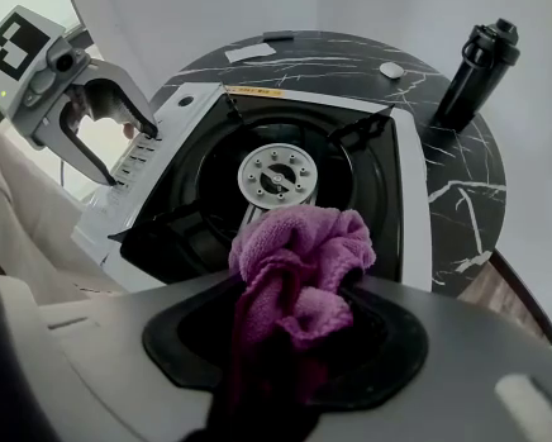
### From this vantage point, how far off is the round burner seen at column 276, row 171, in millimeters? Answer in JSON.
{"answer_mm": 166}

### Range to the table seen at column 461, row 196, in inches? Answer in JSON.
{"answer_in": 8.5}

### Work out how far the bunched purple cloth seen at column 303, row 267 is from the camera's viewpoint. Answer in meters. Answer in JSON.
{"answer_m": 0.092}

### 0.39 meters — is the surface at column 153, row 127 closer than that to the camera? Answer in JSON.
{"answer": true}

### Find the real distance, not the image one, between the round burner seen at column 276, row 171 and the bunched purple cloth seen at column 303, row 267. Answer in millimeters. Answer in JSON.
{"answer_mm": 100}

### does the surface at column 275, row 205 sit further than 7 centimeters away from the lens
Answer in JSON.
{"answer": true}

